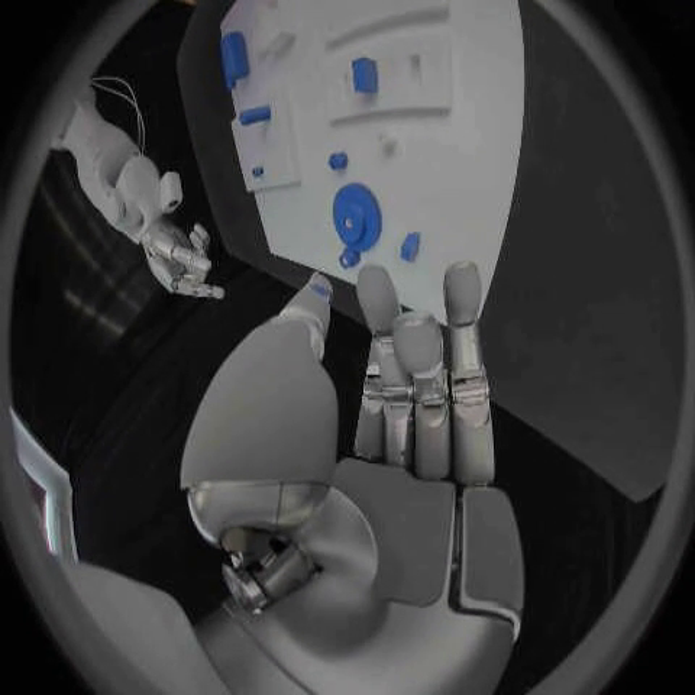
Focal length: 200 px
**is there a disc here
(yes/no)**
Yes

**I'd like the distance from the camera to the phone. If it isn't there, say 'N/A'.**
N/A

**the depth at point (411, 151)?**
0.132 m

